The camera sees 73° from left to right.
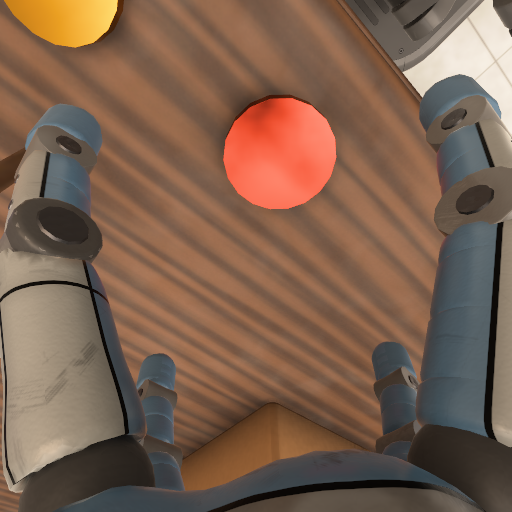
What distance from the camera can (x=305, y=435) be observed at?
0.372m

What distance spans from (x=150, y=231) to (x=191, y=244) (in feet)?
0.103

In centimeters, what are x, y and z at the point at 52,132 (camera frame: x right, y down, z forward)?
(-4.7, -2.8, 7.9)

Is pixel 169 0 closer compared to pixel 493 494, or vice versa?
pixel 493 494

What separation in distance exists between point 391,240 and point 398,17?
0.344m

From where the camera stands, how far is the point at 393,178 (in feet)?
0.768

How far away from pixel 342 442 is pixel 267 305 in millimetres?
229

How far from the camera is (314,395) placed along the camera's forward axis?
14.68 inches

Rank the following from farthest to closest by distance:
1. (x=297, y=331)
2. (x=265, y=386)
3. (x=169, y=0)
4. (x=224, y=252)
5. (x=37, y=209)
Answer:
(x=265, y=386) → (x=297, y=331) → (x=224, y=252) → (x=169, y=0) → (x=37, y=209)

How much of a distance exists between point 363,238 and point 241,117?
128mm

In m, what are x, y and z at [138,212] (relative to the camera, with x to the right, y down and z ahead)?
(-0.084, -0.031, 0.246)

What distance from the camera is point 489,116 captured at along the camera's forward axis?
0.237 feet

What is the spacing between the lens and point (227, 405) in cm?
38.2

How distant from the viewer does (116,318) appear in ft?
1.000

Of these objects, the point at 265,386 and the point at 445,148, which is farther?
the point at 265,386

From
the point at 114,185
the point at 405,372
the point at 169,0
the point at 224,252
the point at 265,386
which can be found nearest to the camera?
the point at 405,372

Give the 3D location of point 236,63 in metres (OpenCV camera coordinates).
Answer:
(-0.011, -0.109, 0.194)

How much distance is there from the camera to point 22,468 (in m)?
0.040

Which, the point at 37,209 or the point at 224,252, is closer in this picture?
the point at 37,209

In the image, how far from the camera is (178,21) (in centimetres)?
18.3

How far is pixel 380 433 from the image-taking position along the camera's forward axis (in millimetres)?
418

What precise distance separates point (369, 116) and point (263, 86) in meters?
0.067

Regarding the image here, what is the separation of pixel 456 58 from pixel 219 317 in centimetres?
90.1
